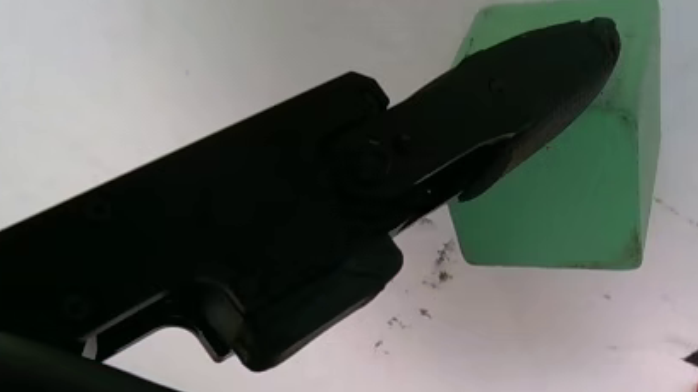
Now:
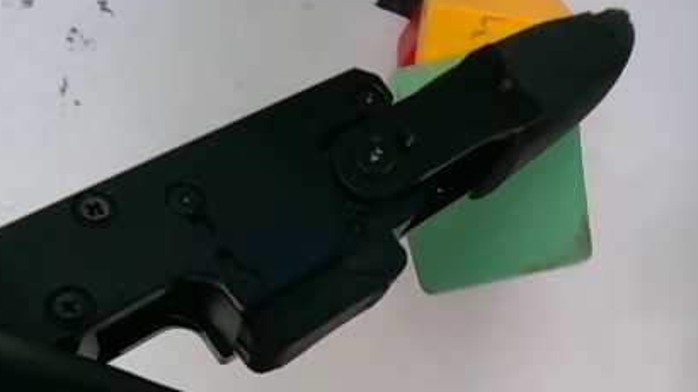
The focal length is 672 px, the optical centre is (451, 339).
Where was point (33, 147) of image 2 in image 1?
[345, 367]
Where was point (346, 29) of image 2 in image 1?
[647, 366]
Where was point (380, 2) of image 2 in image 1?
[688, 358]
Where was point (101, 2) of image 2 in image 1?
[422, 310]
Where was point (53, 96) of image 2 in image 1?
[368, 347]
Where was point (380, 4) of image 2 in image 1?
[687, 360]
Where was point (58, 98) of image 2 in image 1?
[372, 348]
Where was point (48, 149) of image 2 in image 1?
[357, 371]
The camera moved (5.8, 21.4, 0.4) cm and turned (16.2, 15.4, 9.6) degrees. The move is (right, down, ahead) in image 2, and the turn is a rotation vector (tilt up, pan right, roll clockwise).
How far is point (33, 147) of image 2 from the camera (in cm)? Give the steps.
Same point in image 1: (345, 367)
Lens distortion: small
Without the rotation = (345, 367) rotated by (-16.2, -15.4, -9.6) degrees = (158, 614)
Parallax in y = 614 - 147 = 467 px
Pixels from centre = 614 - 339 = 275 px
Depth = (focal length * move down - pixels from centre * move ahead) / parallax = (672 * 21.4 - 275 * 0.4) / 467 = (14380.8 - 110) / 467 = 14270.8 / 467 = 30.6 cm
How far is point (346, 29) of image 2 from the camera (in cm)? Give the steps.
Same point in image 1: (647, 366)
Lens distortion: small
Without the rotation = (647, 366) rotated by (-16.2, -15.4, -9.6) degrees = (483, 540)
Parallax in y = 540 - 29 = 511 px
Pixels from centre = 540 - 339 = 201 px
Depth = (focal length * move down - pixels from centre * move ahead) / parallax = (672 * 21.4 - 201 * 0.4) / 511 = (14380.8 - 80.4) / 511 = 14300.4 / 511 = 28.0 cm
